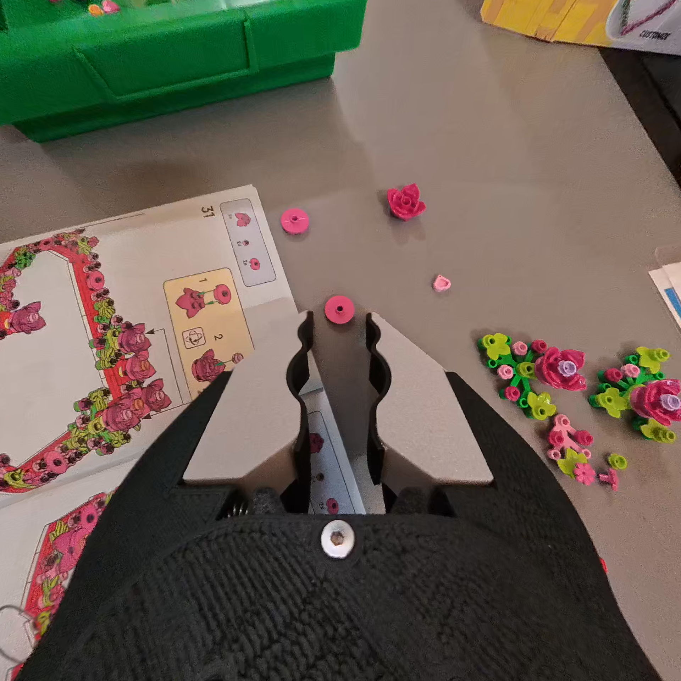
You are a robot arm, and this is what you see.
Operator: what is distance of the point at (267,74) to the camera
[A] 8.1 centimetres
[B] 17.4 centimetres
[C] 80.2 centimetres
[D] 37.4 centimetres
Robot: [B] 17.4 centimetres
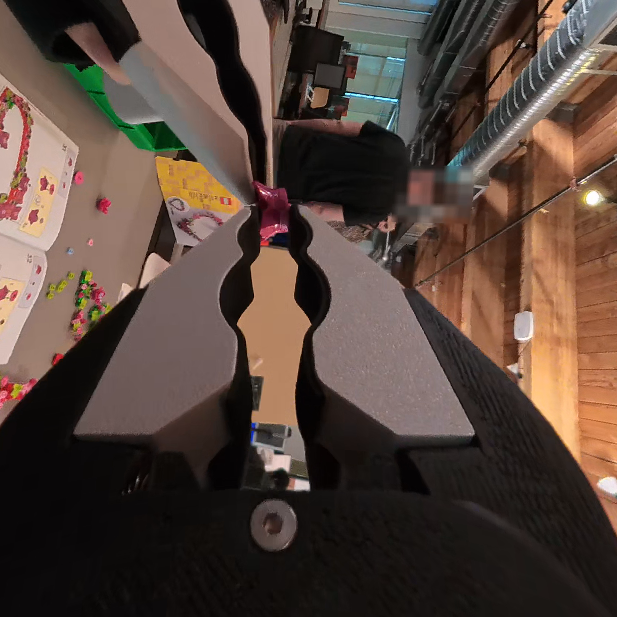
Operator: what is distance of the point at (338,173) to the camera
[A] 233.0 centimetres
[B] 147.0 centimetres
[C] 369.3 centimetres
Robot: [B] 147.0 centimetres
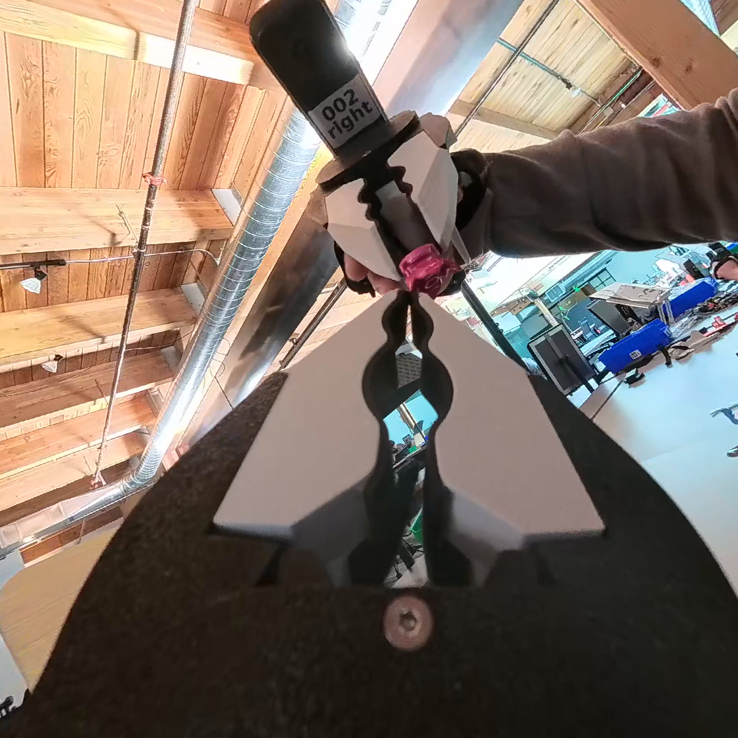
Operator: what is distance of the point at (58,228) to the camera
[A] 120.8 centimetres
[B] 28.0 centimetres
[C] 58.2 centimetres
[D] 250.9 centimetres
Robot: [D] 250.9 centimetres
